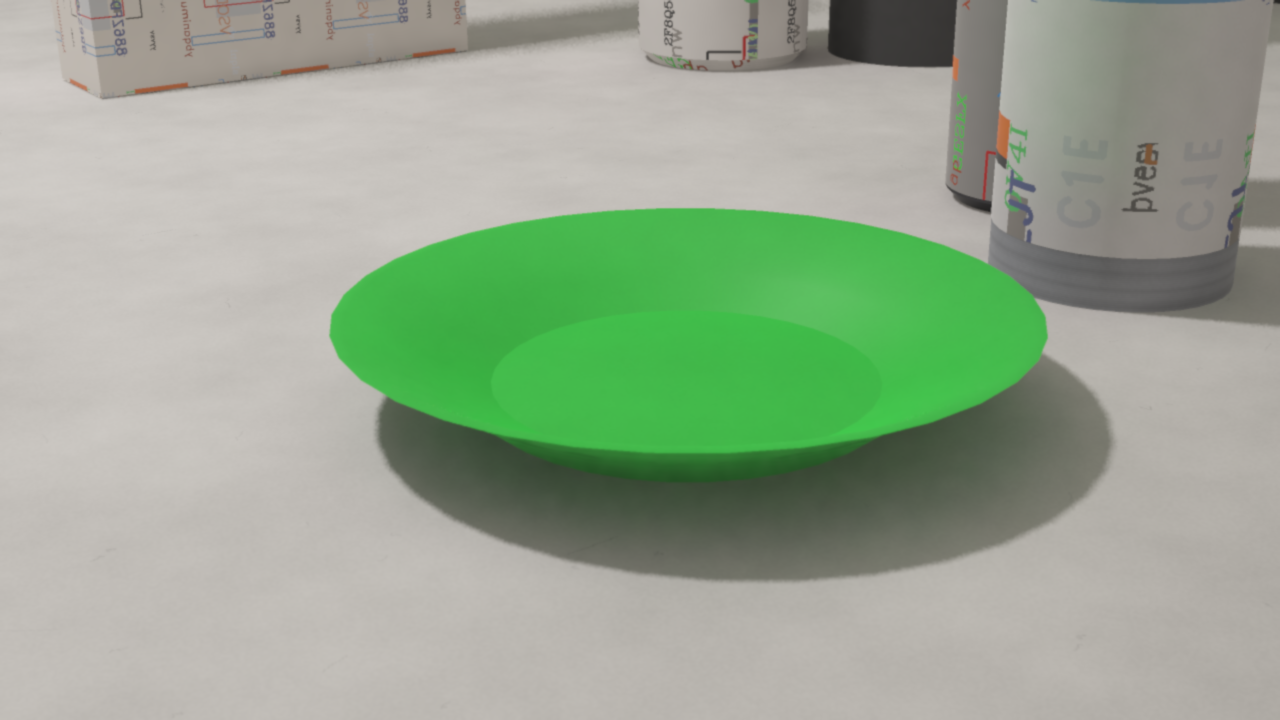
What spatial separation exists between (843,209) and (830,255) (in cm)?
10.1

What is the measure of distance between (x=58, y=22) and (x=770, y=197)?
36.9 cm

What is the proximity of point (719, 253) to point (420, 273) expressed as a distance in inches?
3.24

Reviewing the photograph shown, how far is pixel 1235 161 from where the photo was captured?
40.6 centimetres

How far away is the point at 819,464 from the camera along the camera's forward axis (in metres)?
0.326

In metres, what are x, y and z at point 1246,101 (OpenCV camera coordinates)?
(0.157, -0.067, 0.401)

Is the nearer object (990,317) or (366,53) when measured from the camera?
(990,317)

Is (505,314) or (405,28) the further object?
(405,28)

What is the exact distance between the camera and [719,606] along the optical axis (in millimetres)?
273

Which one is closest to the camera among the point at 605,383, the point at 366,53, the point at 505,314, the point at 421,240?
the point at 605,383

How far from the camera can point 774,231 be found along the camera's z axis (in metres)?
0.420

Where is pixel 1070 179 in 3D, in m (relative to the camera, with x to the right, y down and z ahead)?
(0.113, -0.047, 0.407)

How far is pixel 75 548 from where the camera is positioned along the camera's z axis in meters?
0.295

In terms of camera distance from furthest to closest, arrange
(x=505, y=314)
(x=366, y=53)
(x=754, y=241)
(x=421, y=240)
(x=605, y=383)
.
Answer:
(x=366, y=53)
(x=421, y=240)
(x=754, y=241)
(x=505, y=314)
(x=605, y=383)

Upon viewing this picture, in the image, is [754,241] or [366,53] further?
[366,53]

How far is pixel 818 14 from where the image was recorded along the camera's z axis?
877 millimetres

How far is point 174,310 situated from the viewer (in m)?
0.420

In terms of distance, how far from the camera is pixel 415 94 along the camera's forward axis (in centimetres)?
68.1

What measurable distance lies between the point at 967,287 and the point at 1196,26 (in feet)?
0.290

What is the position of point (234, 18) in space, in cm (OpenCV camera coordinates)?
(-18.3, -15.4, 69.9)

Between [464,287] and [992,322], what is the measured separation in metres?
0.130

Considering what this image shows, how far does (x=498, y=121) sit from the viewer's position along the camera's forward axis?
2.068 feet

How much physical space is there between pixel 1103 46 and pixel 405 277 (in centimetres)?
18.5
